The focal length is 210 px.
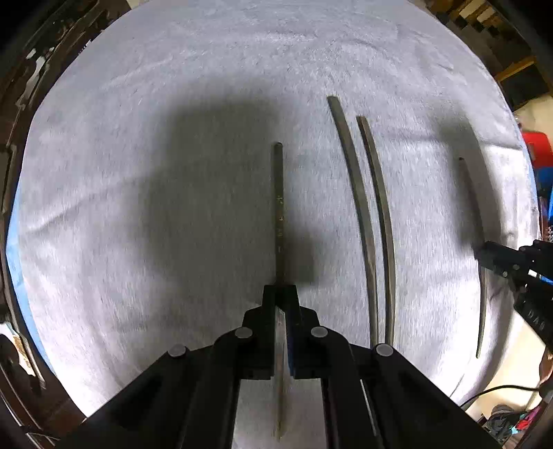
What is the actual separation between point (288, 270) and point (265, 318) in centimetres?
3.4

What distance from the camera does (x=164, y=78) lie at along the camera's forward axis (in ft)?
0.341

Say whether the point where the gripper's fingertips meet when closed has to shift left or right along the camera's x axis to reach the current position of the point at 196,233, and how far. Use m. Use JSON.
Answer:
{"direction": "left", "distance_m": 0.043}

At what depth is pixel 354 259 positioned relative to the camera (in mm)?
117

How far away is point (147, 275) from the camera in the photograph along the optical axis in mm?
111

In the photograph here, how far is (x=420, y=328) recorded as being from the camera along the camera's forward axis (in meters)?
0.122

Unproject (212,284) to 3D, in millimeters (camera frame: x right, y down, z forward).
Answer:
(-35, 26, 113)

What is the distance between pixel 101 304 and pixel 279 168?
0.154 m

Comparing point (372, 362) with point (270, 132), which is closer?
point (372, 362)

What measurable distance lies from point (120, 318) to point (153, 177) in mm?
99

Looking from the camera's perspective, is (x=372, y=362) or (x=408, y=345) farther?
(x=408, y=345)

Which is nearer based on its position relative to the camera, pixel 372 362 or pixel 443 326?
pixel 372 362

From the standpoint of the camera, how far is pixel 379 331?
0.120 m

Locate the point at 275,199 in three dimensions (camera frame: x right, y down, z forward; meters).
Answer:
(0.000, -0.021, 0.113)

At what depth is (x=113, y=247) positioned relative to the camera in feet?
0.355

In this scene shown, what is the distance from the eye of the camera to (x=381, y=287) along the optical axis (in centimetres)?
11.8

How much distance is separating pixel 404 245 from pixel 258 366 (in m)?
0.111

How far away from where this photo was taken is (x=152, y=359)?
0.114 meters

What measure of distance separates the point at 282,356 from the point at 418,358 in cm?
11.7

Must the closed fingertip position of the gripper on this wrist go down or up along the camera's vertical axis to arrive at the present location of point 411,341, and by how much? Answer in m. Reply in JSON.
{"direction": "down", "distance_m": 0.043}

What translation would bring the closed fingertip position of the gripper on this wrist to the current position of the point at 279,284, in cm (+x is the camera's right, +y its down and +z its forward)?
(0.3, -0.9, -1.5)

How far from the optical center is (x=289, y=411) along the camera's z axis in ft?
0.394

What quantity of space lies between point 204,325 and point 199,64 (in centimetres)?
17.6

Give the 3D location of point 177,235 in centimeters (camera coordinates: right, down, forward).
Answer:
(-5.5, -0.2, 11.0)

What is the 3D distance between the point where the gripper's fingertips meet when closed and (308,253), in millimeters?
36
